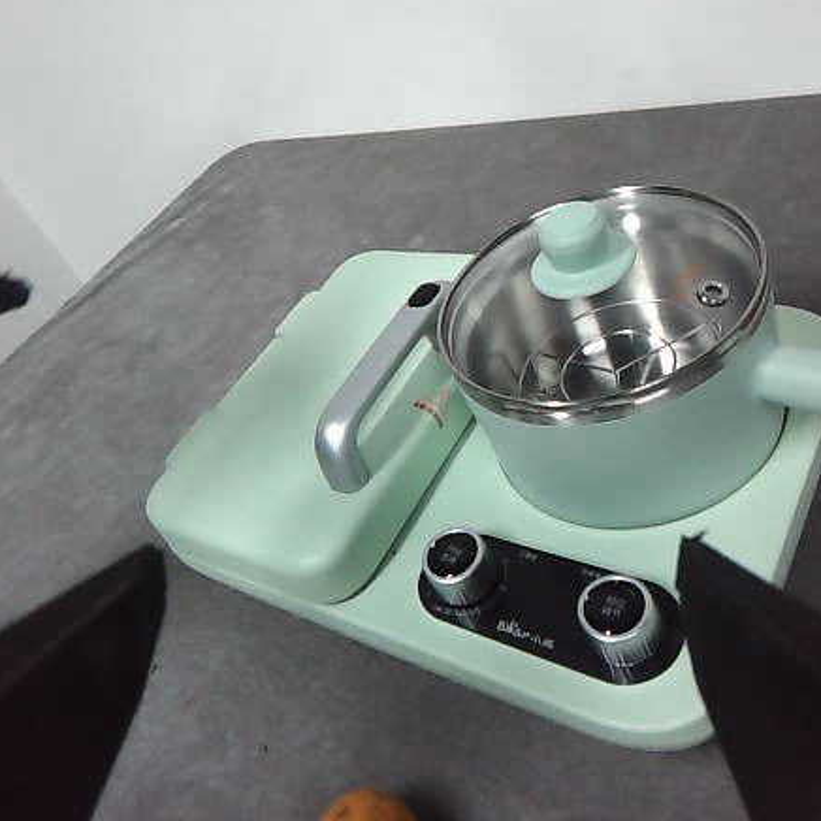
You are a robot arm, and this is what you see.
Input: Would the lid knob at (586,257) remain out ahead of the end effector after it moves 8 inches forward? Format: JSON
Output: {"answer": true}
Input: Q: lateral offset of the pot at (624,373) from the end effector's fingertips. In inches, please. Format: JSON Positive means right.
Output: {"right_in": 3.7}
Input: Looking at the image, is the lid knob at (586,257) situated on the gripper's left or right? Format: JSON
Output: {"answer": "right"}
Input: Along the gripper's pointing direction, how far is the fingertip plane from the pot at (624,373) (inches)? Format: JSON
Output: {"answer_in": 10.4}
